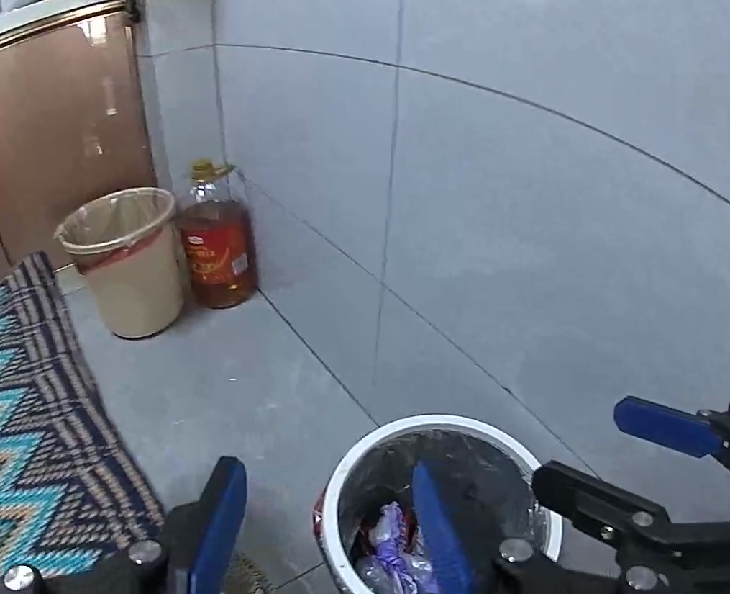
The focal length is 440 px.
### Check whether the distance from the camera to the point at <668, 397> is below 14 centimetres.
no

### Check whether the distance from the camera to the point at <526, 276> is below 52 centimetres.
yes

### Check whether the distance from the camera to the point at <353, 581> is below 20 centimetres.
no

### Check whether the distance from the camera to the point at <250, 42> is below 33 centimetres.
no

